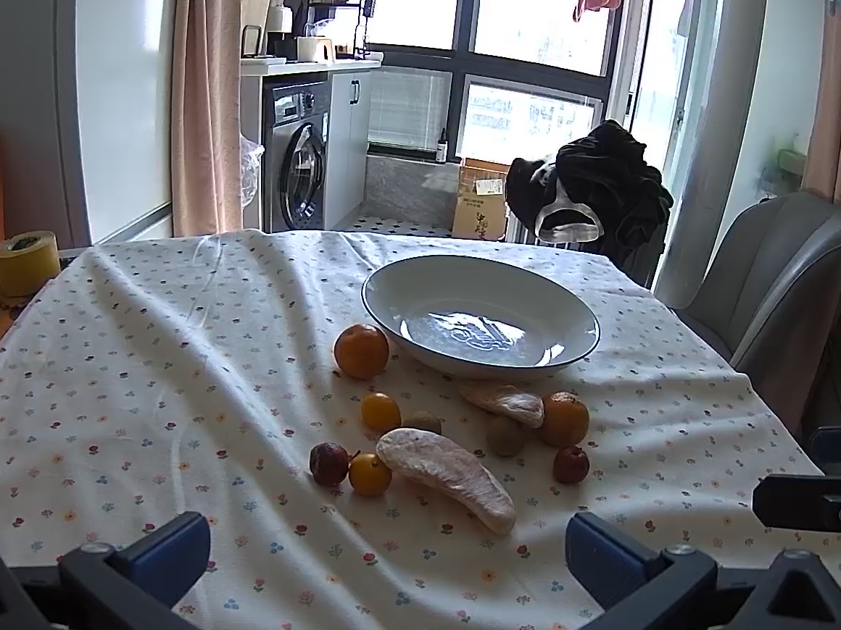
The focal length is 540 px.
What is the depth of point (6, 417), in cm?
32.6
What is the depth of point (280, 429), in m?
0.36
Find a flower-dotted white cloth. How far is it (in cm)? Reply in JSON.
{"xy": [169, 377], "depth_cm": 38.8}
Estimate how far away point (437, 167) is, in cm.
280.7
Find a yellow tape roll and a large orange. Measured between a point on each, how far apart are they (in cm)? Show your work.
Yellow tape roll: pixel (24, 259), depth ≈ 47.2 cm
Large orange: pixel (362, 347), depth ≈ 39.4 cm
Offset in the image plane ≈ 39.0 cm
Depth offset = 47.2 - 39.4 = 7.8 cm
Straight-line distance = √(offset in the image plane² + depth offset²) = √(39.0² + 7.8²) = 39.8 cm
